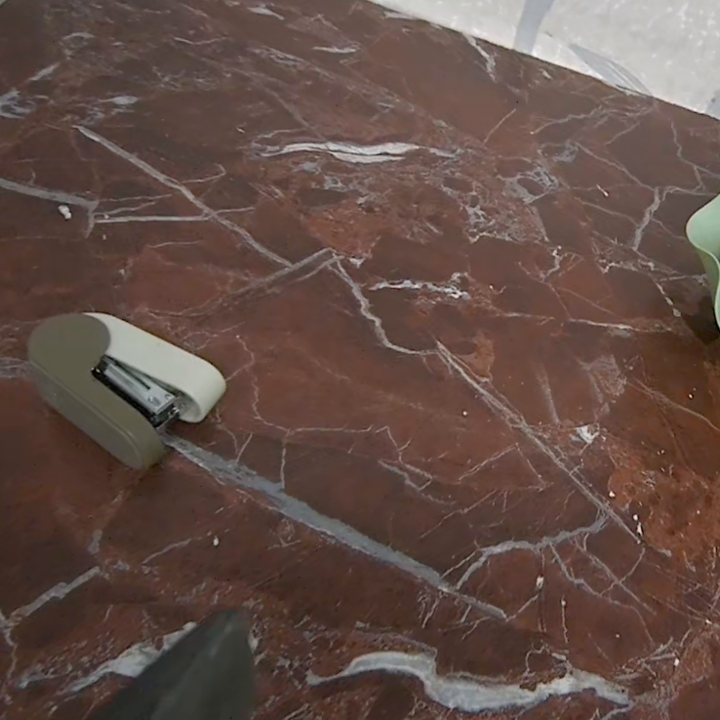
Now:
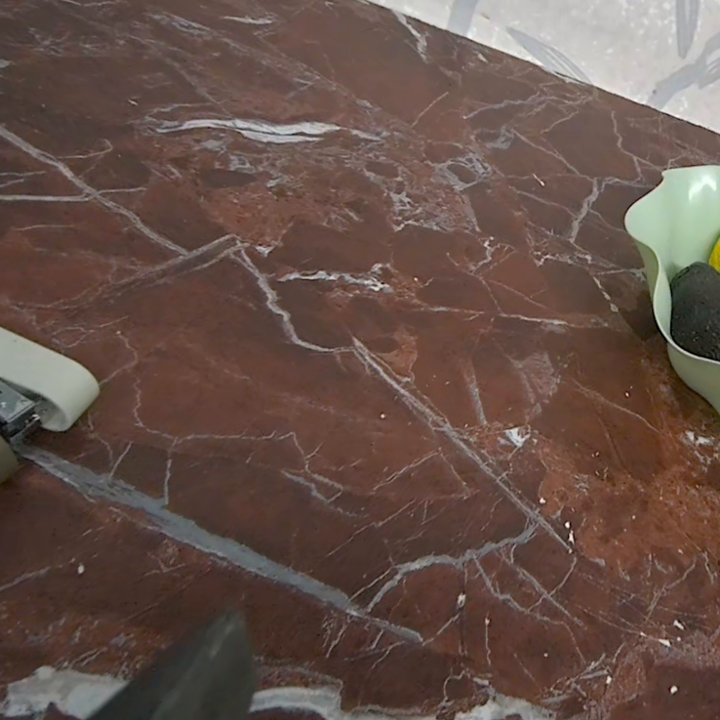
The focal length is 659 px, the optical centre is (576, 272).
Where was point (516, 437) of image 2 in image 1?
[586, 434]
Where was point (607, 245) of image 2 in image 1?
[669, 252]
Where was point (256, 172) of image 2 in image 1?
[347, 190]
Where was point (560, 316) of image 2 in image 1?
[625, 321]
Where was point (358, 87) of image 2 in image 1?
[434, 108]
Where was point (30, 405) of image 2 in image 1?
[172, 399]
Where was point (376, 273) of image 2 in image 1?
[455, 282]
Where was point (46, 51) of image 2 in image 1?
[167, 86]
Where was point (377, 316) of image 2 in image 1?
[457, 321]
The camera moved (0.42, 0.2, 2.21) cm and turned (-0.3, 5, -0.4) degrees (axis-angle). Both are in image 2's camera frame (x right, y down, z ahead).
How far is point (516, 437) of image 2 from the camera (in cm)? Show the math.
Same point in image 1: (586, 434)
Lens distortion: small, but non-square pixels can throw off triangulation
Estimated depth ≈ 32.8 cm
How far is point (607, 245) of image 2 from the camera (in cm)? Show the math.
Same point in image 1: (669, 252)
Lens distortion: small
With the camera's turn undone = (669, 252) rotated by (0.3, -5, 0.4) degrees = (611, 249)
Shift in x = 611 − 607 = 4 px, too small to triangulate
Estimated depth ≈ 46.1 cm
